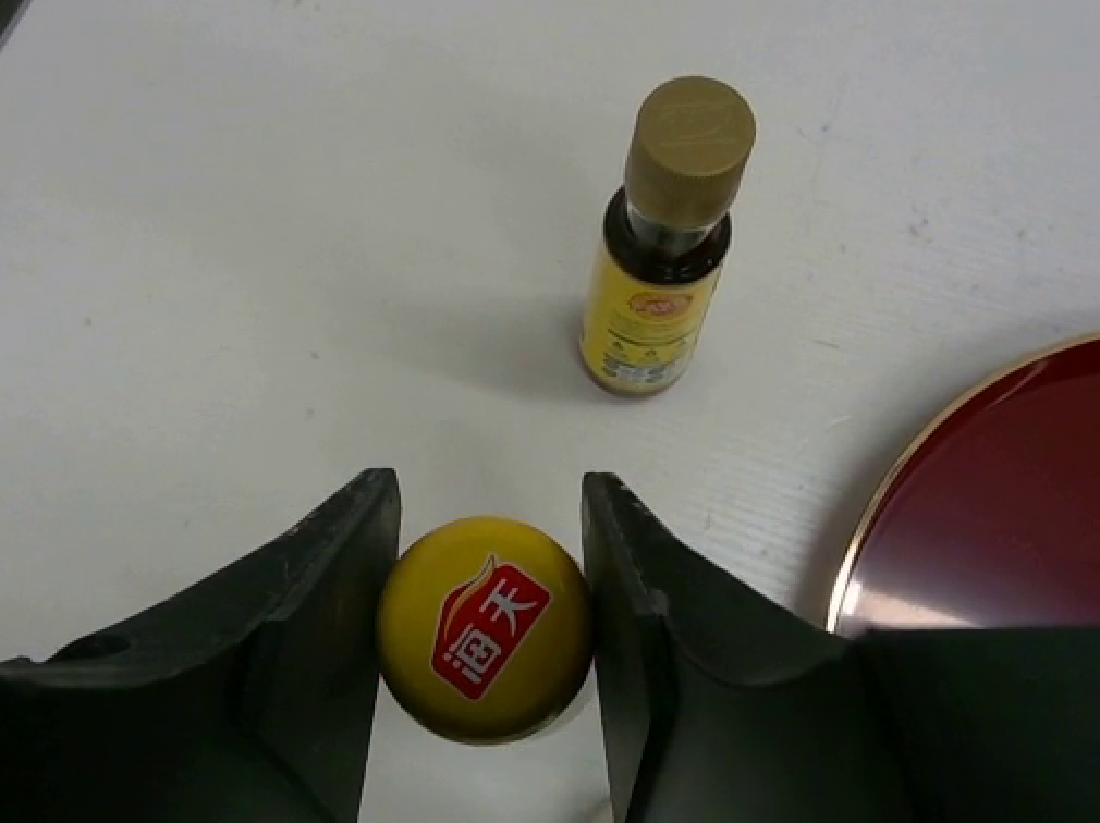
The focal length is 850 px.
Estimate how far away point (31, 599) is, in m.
0.32
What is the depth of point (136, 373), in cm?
34.5
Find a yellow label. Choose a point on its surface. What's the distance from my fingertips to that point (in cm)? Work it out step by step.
Where the fingertips would meet: pixel (488, 492), depth ≈ 14.9 cm
Yellow label: pixel (641, 332), depth ≈ 26.9 cm
Ahead = object depth − fingertip depth = 26.9 − 14.9 = 12.0 cm
Right of the fingertips ≈ 4.5 cm
Down from the fingertips ≈ -3.7 cm
Total distance = √(ahead² + right² + down²) = √(12.0² + 4.5² + (-3.7)²) = 13.3 cm
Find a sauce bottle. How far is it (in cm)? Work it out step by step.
Location: (665, 244)
Edges: (604, 215), (724, 255)
Span in the image = √((724 − 604)² + (255 − 215)²) = 126 px
True span ≈ 3.5 cm
Distance = focal length × true span / span in the image = 850 × 3.5 / 126 = 23.6 cm
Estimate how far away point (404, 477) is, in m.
0.33
